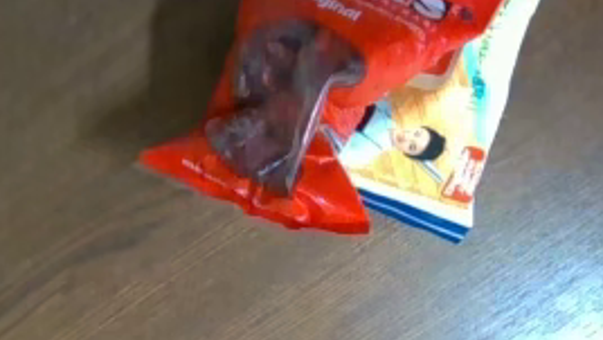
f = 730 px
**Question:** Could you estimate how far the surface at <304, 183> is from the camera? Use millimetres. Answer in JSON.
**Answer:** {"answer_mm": 314}

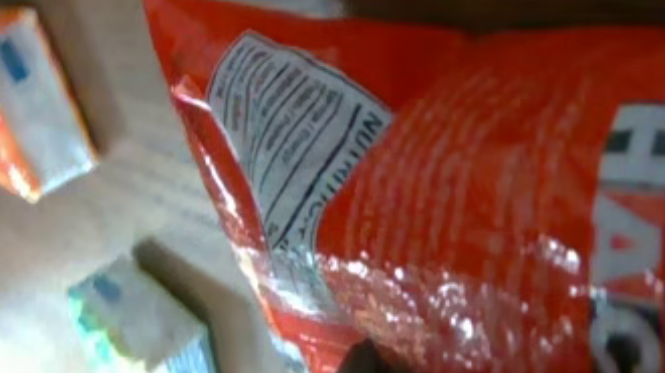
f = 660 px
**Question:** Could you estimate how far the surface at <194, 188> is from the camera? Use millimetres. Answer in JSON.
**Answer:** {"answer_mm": 186}

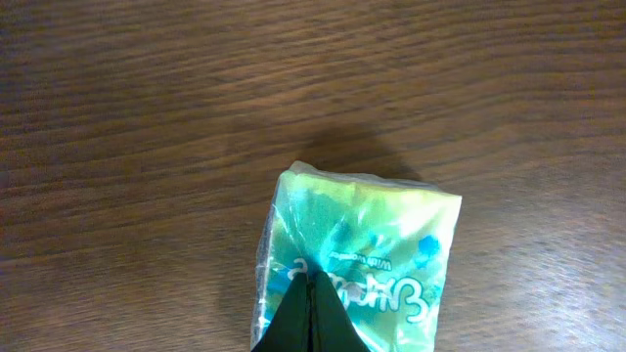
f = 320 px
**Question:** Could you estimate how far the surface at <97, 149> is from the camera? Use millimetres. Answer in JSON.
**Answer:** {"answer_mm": 111}

